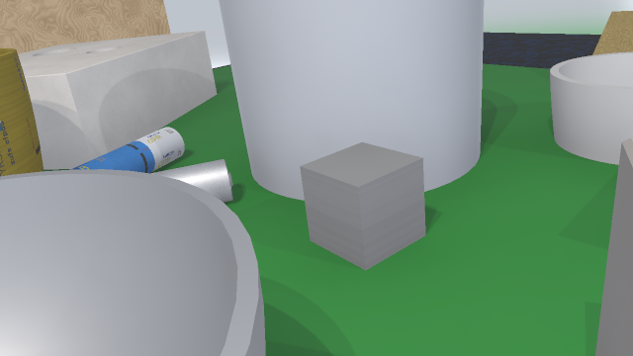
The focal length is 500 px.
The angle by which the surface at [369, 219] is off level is 90 deg.
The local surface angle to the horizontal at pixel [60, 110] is 90 deg.
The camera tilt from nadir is 68 deg.
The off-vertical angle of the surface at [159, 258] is 13 deg.
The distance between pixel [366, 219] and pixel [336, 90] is 65 mm.
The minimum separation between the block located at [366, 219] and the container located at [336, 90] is 10 mm.
